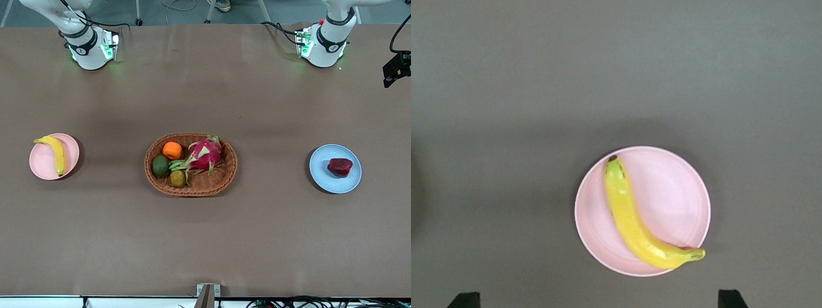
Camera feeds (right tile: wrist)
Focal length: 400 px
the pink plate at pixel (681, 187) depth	58.9cm
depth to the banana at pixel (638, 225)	57.4cm
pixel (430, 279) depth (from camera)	64.8cm
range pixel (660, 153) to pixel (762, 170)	15.3cm
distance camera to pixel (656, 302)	62.9cm
